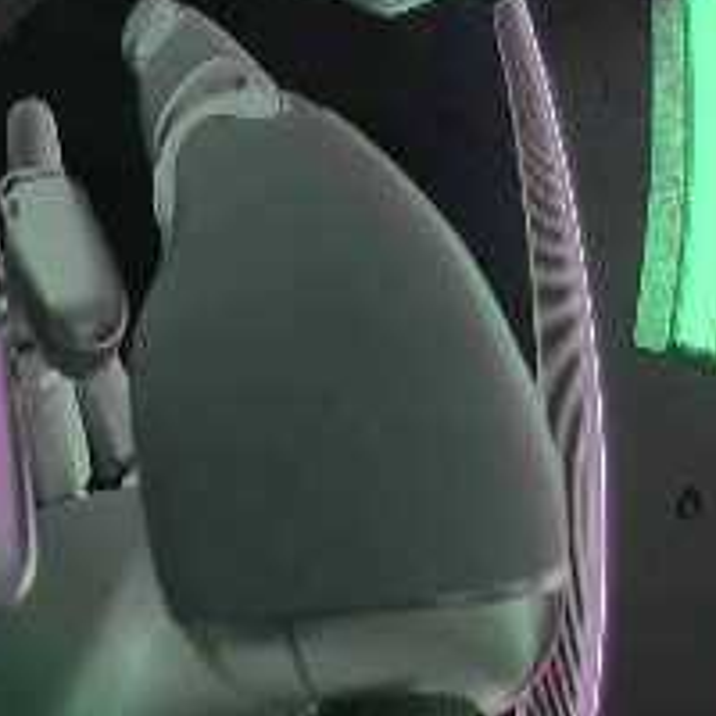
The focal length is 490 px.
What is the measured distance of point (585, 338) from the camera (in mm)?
1544

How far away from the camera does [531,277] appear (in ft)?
5.757

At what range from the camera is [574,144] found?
182.7 centimetres

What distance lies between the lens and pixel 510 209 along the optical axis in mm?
1795

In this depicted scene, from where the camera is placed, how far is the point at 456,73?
1810 millimetres

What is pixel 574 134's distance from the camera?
1.837 m

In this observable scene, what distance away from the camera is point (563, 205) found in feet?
5.783

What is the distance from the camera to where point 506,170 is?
1.871 metres

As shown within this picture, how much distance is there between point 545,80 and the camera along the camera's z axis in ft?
6.650
